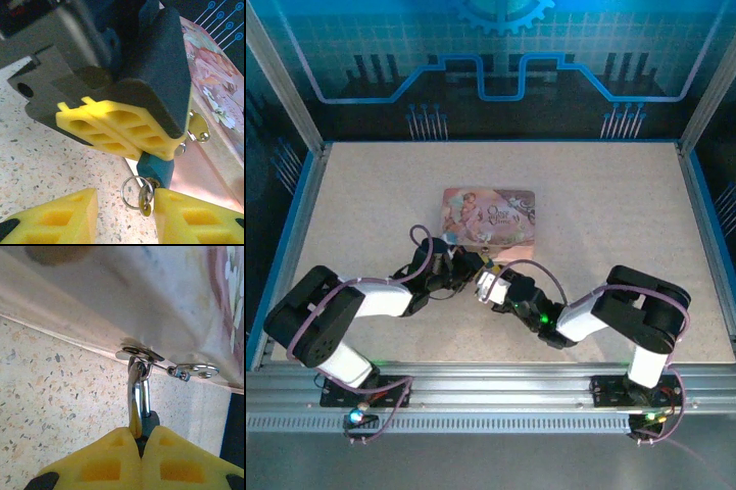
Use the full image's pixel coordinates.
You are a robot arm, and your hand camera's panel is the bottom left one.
- Are my fingertips within 6 cm of the hasp at pixel 138,352?
[A] Yes [B] No
- [A]
